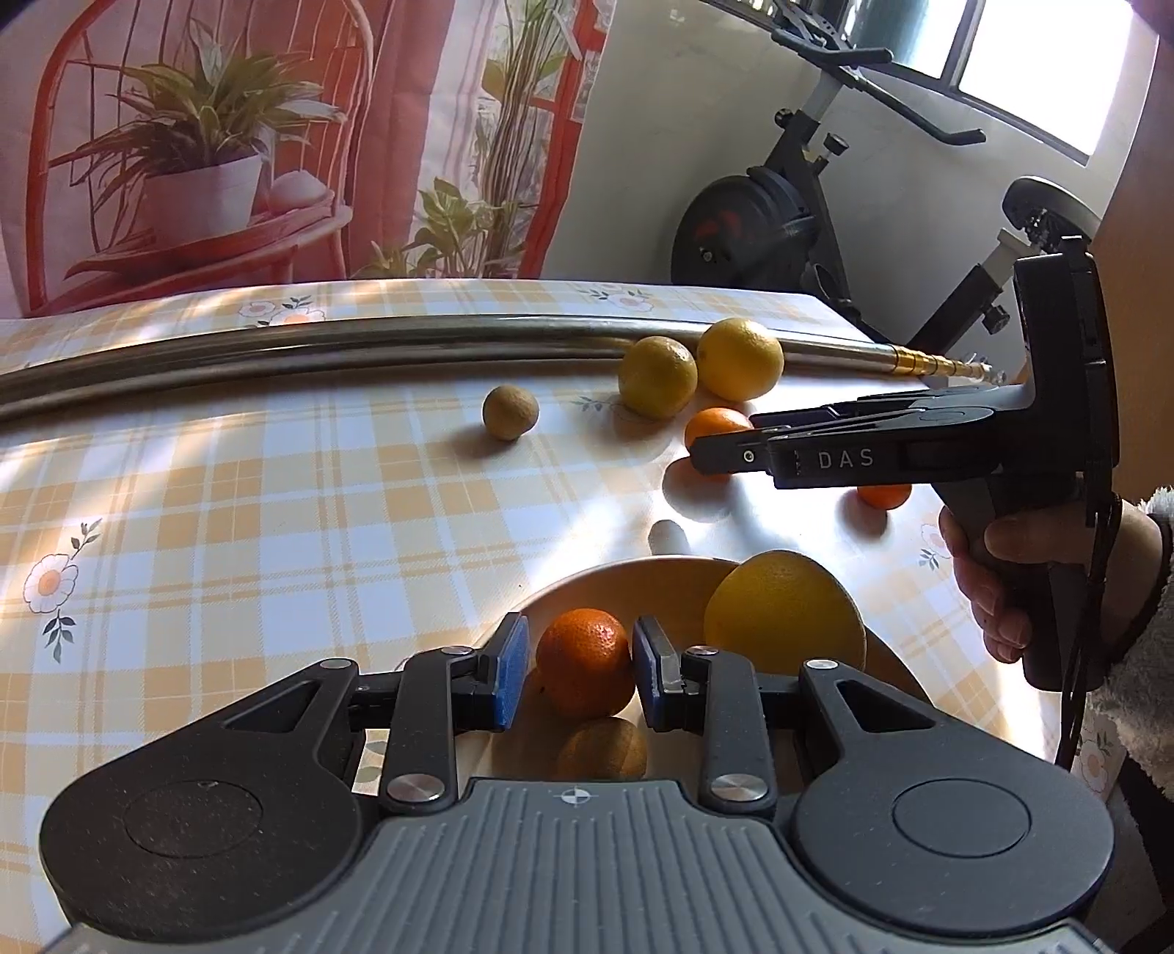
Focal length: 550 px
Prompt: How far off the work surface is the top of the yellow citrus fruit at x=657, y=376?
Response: 4.2 cm

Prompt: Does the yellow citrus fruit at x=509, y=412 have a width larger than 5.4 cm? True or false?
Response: False

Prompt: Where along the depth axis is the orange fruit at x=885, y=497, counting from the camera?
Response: 29.5 cm

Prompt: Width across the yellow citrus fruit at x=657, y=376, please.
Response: 4.5 cm

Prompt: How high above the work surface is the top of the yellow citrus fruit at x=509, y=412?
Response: 2.4 cm

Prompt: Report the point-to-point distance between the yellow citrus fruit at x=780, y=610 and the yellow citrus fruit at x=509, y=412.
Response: 15.7 cm

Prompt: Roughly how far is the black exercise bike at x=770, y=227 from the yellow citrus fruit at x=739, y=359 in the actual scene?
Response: 98.7 cm

